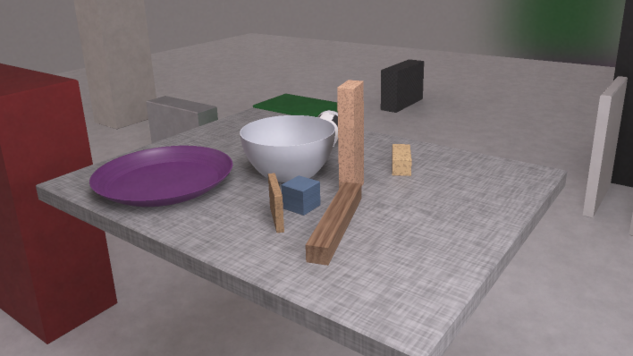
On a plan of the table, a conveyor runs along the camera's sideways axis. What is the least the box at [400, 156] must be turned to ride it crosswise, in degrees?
8
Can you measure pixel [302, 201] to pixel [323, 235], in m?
0.11
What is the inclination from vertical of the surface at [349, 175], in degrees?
0
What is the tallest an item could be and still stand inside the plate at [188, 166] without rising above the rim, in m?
0.02
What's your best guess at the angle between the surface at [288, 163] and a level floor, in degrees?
72
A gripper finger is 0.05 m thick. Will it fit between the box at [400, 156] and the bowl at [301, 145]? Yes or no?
yes
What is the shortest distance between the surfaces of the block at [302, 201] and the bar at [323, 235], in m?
0.03
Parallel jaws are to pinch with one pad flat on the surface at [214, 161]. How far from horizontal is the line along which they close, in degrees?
52
